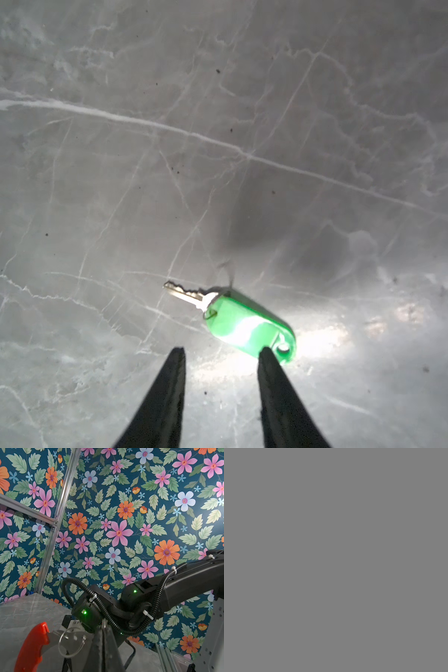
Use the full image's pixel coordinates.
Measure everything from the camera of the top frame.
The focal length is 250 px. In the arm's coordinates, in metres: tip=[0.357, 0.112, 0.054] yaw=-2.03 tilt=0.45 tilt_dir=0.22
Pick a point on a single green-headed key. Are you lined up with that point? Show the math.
Single green-headed key: pixel (248, 325)
Going straight down, the gripper lands at: (238, 312)
Error right in the picture: about 0.004 m
Error up in the picture: about -0.007 m
Picture right, in the arm's axes = (cos(yaw), sin(yaw)) = (cos(-2.03), sin(-2.03)) = (-0.443, -0.896)
Picture up, in the arm's axes = (-sin(yaw), cos(yaw)) = (0.896, -0.443)
Move = error right * picture right + error up * picture up = 0.004 * (-0.443, -0.896) + (-0.007) * (0.896, -0.443) = (-0.008, 0.000) m
New position = tip + move = (0.357, 0.112) + (-0.008, 0.000) = (0.349, 0.112) m
Length of the move = sqrt((-0.008)^2 + 0.000^2) = 0.008 m
Lined up (within 0.02 m)? 0.008 < 0.02, so yes
